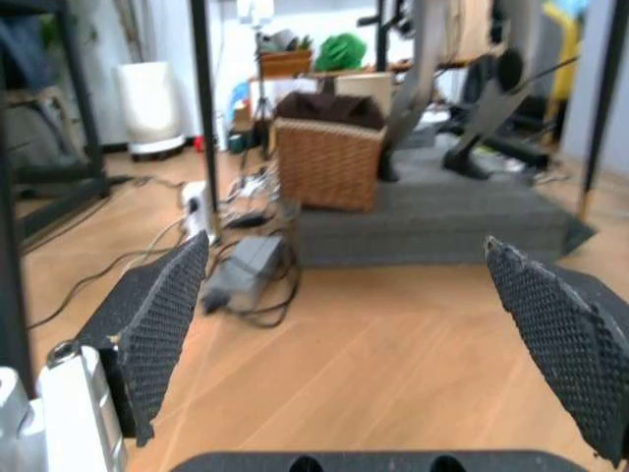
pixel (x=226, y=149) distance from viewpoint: 2.401 m
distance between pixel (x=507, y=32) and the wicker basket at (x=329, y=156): 0.612 m
